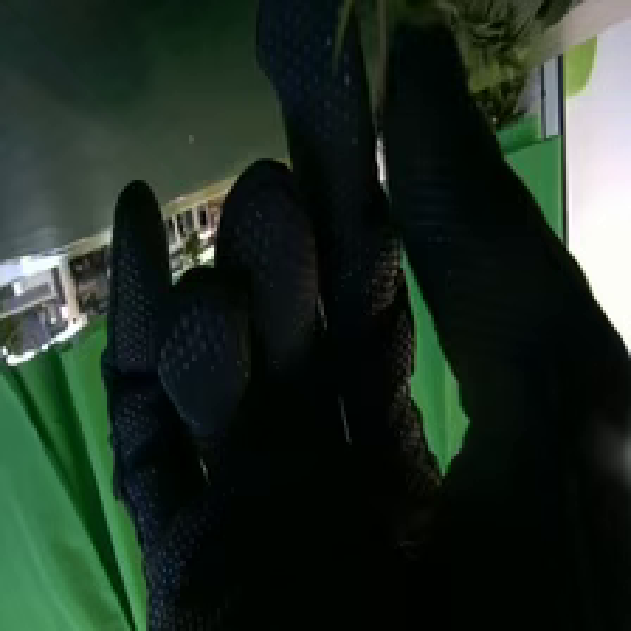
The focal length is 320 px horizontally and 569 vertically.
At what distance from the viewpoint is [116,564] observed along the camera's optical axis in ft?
3.155

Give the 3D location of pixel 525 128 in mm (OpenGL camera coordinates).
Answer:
(683, 344, -1043)

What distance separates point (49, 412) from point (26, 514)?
181 mm

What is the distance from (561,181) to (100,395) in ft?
4.800

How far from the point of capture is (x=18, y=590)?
88.1 centimetres

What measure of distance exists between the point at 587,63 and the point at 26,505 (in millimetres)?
3505

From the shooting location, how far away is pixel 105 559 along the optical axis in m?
0.943

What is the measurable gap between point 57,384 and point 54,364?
31mm

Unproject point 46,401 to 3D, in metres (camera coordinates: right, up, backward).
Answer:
(-0.713, -0.130, -0.828)

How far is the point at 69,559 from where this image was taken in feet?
2.966

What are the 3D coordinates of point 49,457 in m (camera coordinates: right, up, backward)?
(-0.719, -0.217, -0.844)

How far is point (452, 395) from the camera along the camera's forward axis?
41.91 inches

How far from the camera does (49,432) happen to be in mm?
838

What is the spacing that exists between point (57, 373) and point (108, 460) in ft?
0.601

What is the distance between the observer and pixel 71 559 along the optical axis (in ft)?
2.973

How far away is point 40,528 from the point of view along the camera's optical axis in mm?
873

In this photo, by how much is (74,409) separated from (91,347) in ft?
0.374

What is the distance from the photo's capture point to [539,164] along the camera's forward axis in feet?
3.340
